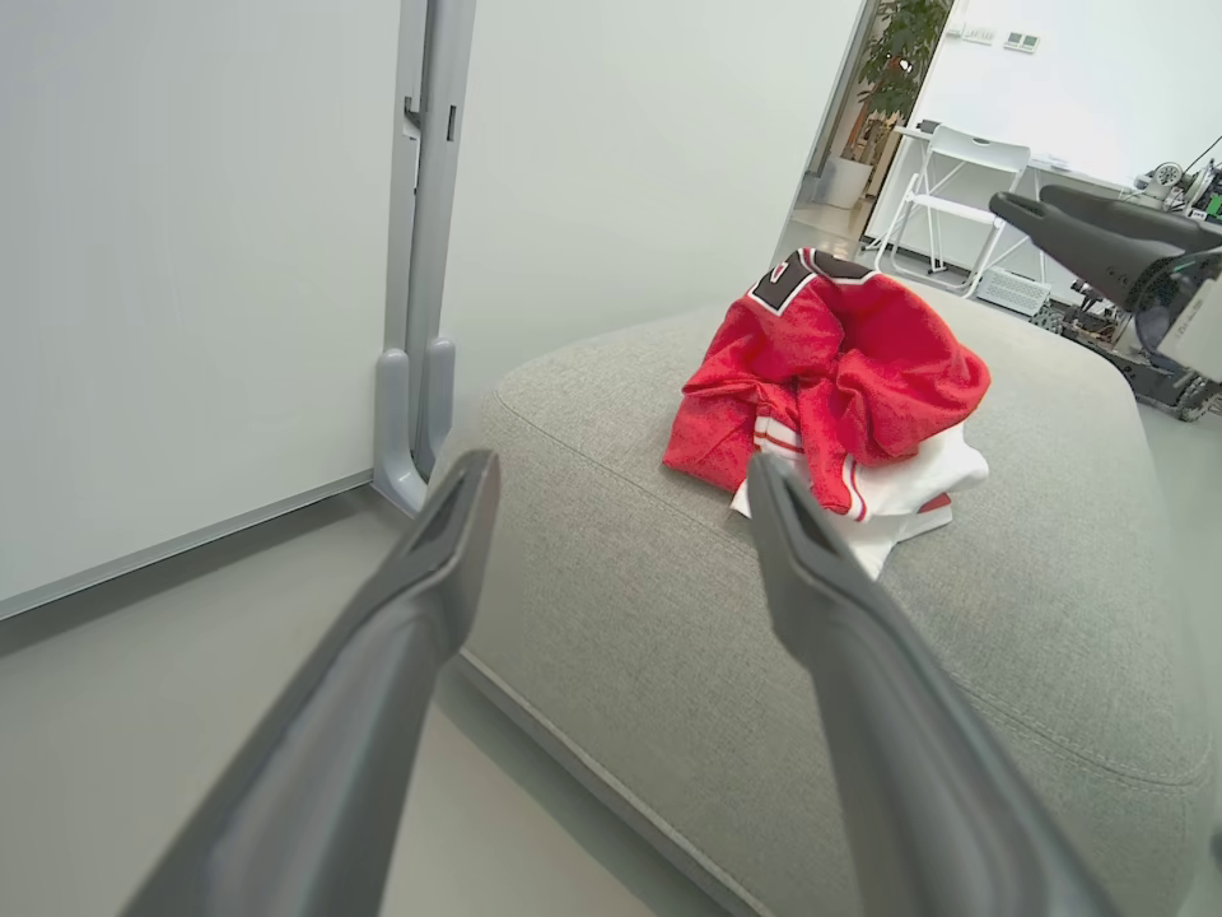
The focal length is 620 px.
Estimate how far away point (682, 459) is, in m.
0.403
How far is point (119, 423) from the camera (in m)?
0.511
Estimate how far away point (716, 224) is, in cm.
116.8
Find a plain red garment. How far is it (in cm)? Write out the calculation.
Location: (838, 364)
Edge pixels: (715, 334), (916, 451)
Apparent size = √((916 − 715)² + (451 − 334)²) = 233 px
Actual size ≈ 14.3 cm
Depth = focal length × actual size ÷ apparent size = 620 × 14.3 ÷ 233 = 38.1 cm
